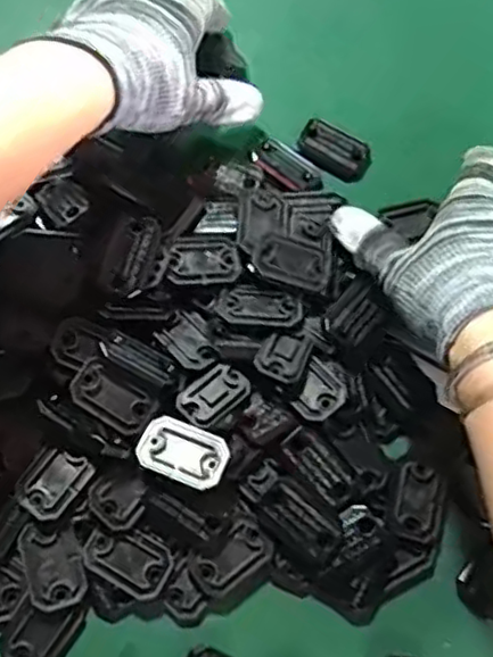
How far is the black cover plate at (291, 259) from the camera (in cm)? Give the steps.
Edges: (253, 250), (330, 275)
Actual size ≈ 4.2 cm
Size in the image = √((330 − 253)² + (275 − 250)²) = 81 px
Focal length ≈ 720 px
Depth = focal length × actual size ÷ size in the image = 720 × 4.2 ÷ 81 = 37.3 cm
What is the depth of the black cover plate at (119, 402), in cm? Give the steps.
Edges: (75, 373), (146, 425)
Actual size ≈ 4.3 cm
Size in the image = √((146 − 75)² + (425 − 373)²) = 88 px
Depth = focal length × actual size ÷ size in the image = 720 × 4.3 ÷ 88 = 35.2 cm
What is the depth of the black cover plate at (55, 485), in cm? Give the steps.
Edges: (84, 456), (34, 518)
Actual size ≈ 3.9 cm
Size in the image = √((84 − 34)² + (518 − 456)²) = 80 px
Depth = focal length × actual size ÷ size in the image = 720 × 3.9 ÷ 80 = 35.1 cm
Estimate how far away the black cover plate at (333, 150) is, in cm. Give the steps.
Edges: (301, 132), (368, 170)
Actual size ≈ 4.6 cm
Size in the image = √((368 − 301)² + (170 − 132)²) = 77 px
Depth = focal length × actual size ÷ size in the image = 720 × 4.6 ÷ 77 = 43.0 cm
